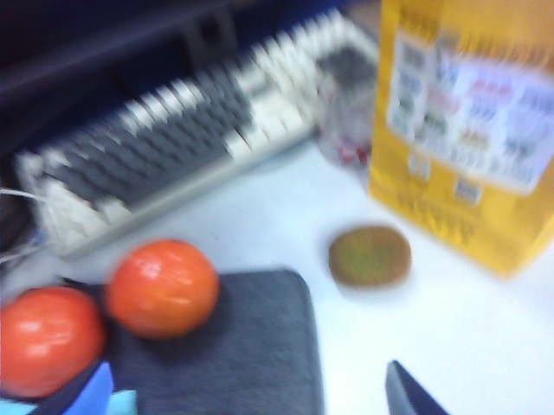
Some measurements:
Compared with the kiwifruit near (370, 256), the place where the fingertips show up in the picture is lower.
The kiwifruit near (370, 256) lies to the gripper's right.
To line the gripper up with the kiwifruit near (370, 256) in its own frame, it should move 8 centimeters right and 11 centimeters down.
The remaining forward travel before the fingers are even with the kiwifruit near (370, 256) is 20 centimeters.
